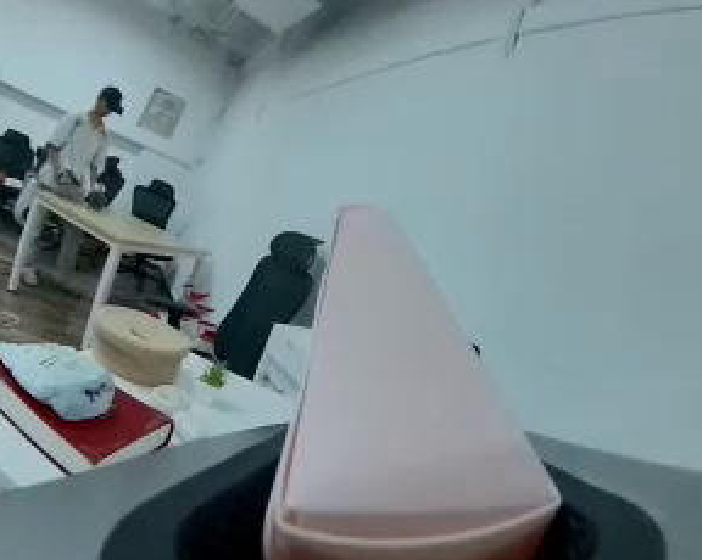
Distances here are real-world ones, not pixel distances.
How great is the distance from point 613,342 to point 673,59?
0.799m

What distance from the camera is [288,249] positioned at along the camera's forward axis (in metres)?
1.641

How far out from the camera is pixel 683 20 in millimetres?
653

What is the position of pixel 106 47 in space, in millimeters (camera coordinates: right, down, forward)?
(-3150, -2802, 3677)

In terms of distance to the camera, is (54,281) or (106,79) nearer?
(54,281)

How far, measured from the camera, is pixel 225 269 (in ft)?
9.127

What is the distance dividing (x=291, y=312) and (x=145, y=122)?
439.7 cm

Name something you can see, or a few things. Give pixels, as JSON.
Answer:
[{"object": "folder", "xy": [388, 366]}]

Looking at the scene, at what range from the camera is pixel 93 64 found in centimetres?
368.0

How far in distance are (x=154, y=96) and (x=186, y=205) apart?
5.038ft

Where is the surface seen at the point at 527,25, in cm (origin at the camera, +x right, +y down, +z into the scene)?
(65.8, -95.6, 109.9)

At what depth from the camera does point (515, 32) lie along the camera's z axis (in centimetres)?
113.5

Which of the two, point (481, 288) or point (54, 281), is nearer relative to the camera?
point (481, 288)

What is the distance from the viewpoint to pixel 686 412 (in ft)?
1.864

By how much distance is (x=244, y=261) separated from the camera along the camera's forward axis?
250.8 cm

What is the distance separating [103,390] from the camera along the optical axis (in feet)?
1.566

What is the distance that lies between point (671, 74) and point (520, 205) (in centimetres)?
57.9

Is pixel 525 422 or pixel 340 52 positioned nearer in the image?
pixel 525 422
